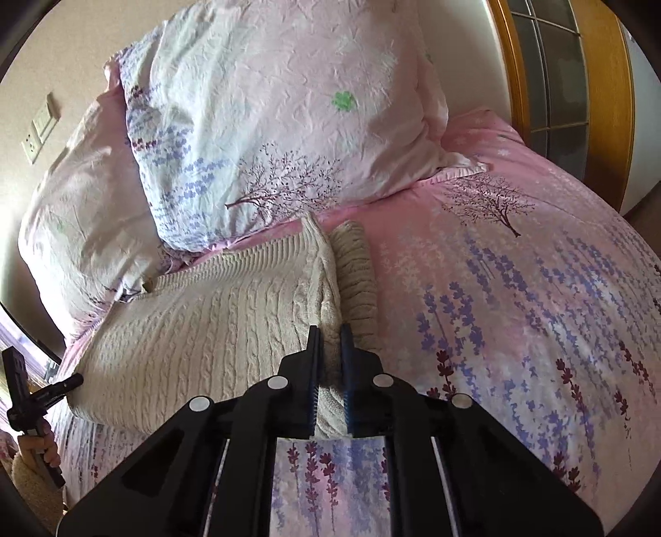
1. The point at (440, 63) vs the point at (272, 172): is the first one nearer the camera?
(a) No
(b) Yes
(a)
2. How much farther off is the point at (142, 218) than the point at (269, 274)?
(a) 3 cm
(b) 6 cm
(b)
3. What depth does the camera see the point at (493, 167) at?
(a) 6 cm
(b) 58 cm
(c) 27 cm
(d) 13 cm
(c)
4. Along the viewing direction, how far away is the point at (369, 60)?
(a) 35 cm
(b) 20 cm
(b)
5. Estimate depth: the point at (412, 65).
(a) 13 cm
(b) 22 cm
(b)
